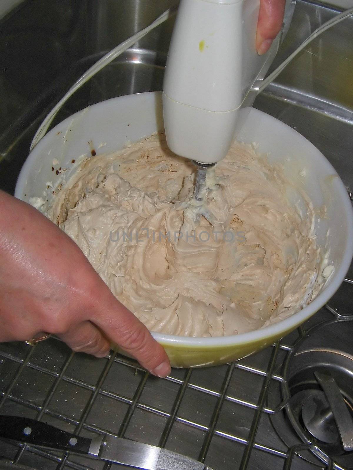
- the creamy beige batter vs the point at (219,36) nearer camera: the point at (219,36)
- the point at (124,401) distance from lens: 18.0 in
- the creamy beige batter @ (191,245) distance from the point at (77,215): 3.4 in
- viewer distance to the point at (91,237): 18.3 in
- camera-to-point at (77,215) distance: 18.4 in
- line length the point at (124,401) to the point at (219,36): 10.3 in
